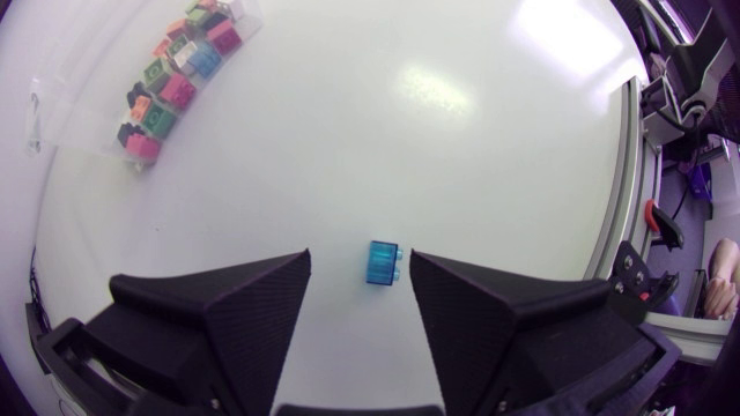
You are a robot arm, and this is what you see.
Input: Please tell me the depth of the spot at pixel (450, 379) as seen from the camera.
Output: Around 2.5 inches
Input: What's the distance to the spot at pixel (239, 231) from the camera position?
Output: Around 8.7 inches
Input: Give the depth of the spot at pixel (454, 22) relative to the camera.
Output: Around 9.9 inches
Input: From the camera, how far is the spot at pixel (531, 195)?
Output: Around 8.4 inches
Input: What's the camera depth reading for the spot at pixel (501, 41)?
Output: Around 9.7 inches
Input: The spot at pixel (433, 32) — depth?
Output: Around 9.8 inches
